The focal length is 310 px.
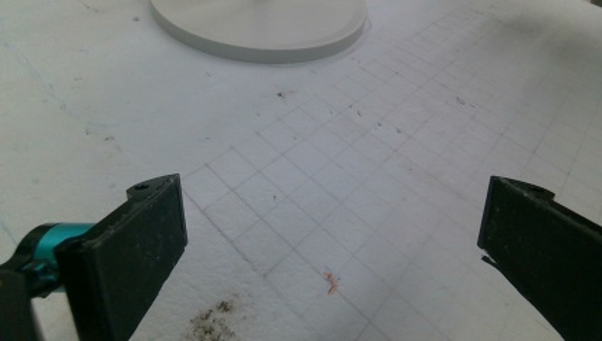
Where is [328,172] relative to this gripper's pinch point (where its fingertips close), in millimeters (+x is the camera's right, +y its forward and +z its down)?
(7, 74, -6)

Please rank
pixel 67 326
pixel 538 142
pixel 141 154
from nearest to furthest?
1. pixel 67 326
2. pixel 141 154
3. pixel 538 142

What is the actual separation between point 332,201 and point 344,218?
0.01 m

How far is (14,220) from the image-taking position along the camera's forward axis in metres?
0.15

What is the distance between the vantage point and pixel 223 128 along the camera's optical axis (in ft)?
0.65

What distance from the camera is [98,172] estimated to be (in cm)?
16.8

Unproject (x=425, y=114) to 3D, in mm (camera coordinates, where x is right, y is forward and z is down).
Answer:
(94, 233, -42)

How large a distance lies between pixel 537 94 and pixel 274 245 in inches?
10.65

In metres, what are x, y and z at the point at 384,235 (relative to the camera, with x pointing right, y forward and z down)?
(0.044, 0.165, 0.035)

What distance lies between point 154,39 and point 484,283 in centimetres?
28.7

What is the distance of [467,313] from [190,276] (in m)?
0.13

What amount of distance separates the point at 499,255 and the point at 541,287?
16mm

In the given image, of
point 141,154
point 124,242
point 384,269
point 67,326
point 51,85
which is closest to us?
point 124,242

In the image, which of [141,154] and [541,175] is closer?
[141,154]

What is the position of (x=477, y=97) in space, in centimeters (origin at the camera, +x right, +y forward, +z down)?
(14.7, 25.5, -6.1)

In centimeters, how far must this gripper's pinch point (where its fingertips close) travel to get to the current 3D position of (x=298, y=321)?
6.3

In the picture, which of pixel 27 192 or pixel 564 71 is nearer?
pixel 27 192

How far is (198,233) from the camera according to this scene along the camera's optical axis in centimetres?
15.4

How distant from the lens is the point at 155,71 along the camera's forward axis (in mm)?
226

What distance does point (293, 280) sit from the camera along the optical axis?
145mm

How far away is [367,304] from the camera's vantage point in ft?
0.47

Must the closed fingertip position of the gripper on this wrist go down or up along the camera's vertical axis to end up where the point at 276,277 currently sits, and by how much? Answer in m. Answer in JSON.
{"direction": "down", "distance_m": 0.043}

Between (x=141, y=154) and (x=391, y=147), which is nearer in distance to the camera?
(x=141, y=154)

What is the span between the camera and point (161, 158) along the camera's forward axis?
17.9 centimetres

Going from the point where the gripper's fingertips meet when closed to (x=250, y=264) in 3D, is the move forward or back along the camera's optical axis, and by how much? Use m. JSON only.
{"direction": "forward", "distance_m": 0.034}

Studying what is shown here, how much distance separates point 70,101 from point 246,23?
146 mm

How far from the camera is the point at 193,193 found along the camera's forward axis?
16.7cm
